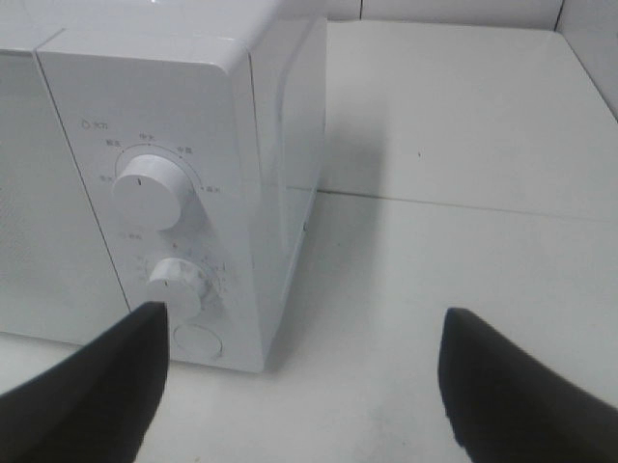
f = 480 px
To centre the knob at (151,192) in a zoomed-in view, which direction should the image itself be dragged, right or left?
right

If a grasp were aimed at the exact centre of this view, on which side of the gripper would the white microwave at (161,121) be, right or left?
left

